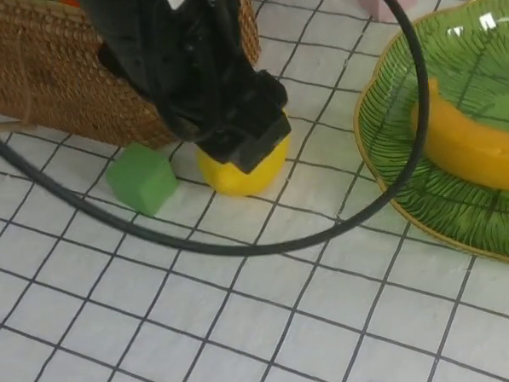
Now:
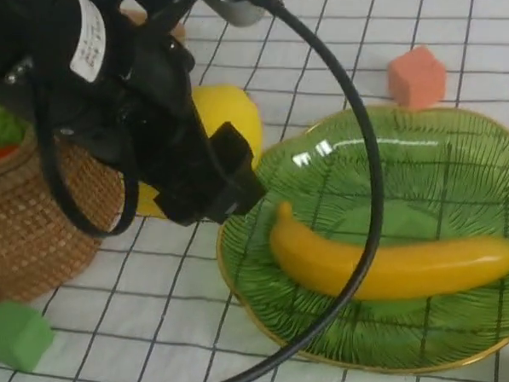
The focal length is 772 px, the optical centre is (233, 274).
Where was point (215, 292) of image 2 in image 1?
[344, 163]
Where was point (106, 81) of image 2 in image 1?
moved
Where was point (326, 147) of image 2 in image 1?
[489, 21]
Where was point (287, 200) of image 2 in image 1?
[434, 77]
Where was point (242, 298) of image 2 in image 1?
[374, 171]
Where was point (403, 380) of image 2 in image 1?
out of view
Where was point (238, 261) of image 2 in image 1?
[373, 133]
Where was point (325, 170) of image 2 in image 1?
[479, 48]
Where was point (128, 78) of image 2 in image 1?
moved
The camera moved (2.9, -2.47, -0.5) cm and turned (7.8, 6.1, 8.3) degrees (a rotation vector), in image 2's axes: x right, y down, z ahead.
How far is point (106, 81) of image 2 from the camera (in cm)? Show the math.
Match in image 1: it moved, so can't triangulate
Estimated depth: about 32.0 cm
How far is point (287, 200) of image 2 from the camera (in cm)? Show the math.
Match in image 1: (434, 77)
Lens distortion: small
Corrected for the turn = (434, 77) rotated by (-7.8, -6.1, -8.3) degrees = (323, 169)
Shift in x = 323 - 287 = 36 px
Pixels from centre = 323 - 233 = 90 px
Depth = (focal length * move right - pixels from centre * move ahead) / shift = (772 * 2.9 - 90 * (-0.5)) / 36 = (2238.8 - (-45)) / 36 = 2283.8 / 36 = 63.4 cm
